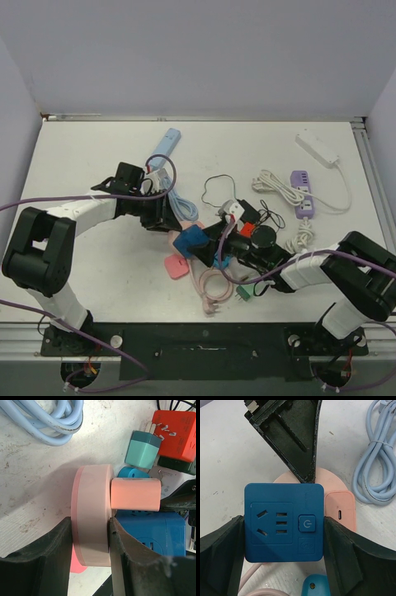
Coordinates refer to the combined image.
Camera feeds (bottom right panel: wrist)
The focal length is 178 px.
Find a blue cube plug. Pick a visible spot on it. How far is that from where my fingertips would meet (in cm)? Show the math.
Where the fingertips would meet: at (283, 519), depth ~ 14.9 cm
Blue cube plug: at (279, 543), depth ~ 12.6 cm
Forward = object depth - fingertip depth = 12.6 - 14.9 = -2.3 cm
Right of the fingertips ~ -0.3 cm
Down from the fingertips ~ 1.4 cm
Total distance = sqrt(forward**2 + right**2 + down**2) = sqrt((-2.3)**2 + (-0.3)**2 + 1.4**2) = 2.7 cm
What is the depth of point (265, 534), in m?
0.127
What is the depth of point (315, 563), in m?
0.213
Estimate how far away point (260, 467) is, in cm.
32.9
